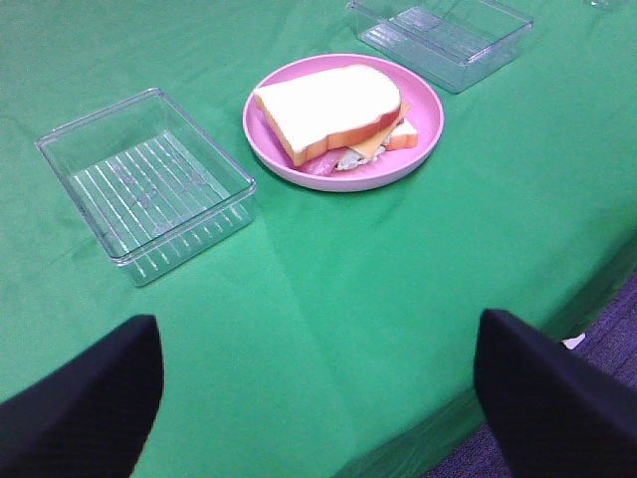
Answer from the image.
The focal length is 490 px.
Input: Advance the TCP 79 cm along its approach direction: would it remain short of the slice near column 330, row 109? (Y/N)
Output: N
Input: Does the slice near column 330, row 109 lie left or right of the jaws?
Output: Right
